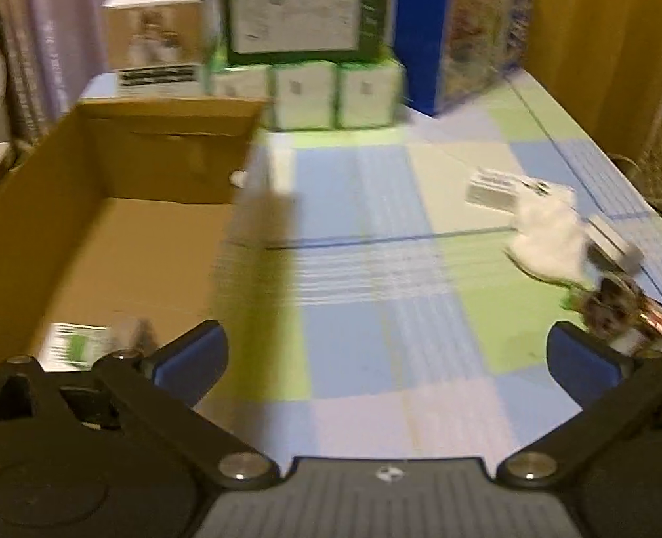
is the spot at x=512, y=438 more distant from the lens than the spot at x=44, y=241
True or false? false
is the spot at x=351, y=212 more distant from the lens than the spot at x=275, y=325
True or false? true
is the small green-and-white packet near x=74, y=345 more distant from the lens than the spot at x=239, y=109
True or false? false
is the spot at x=420, y=394 more distant from the lens than the spot at x=129, y=42
True or false? false
If you stretched a string from the spot at x=129, y=42 straight to the small green-and-white packet near x=74, y=345, how long would it be, in centimeters? Number only. 40.8
